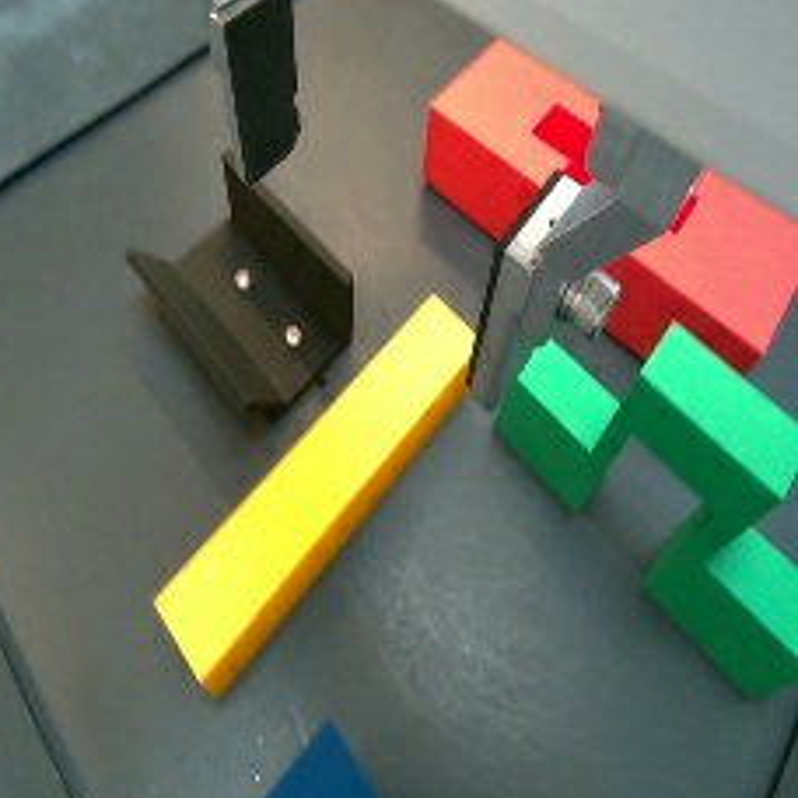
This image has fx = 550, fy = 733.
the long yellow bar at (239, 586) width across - 5.1 cm.
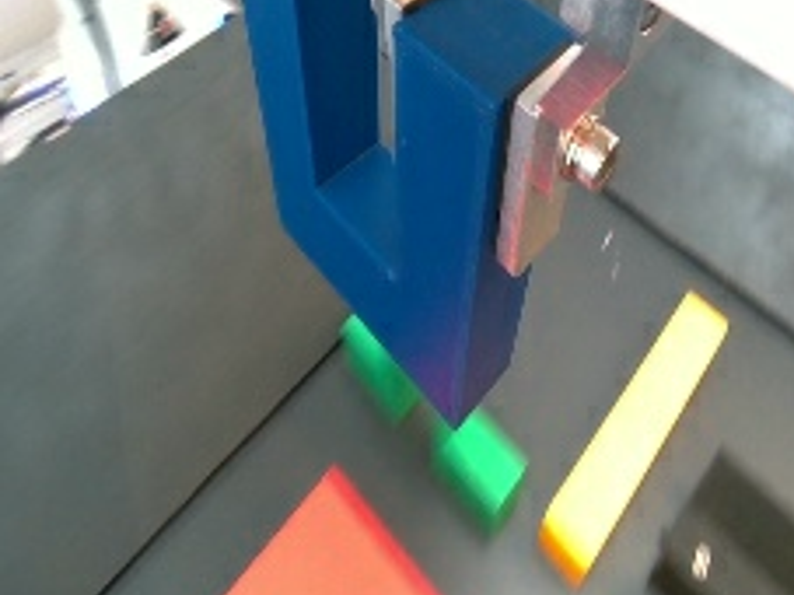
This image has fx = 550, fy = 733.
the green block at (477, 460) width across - 5.0 cm.
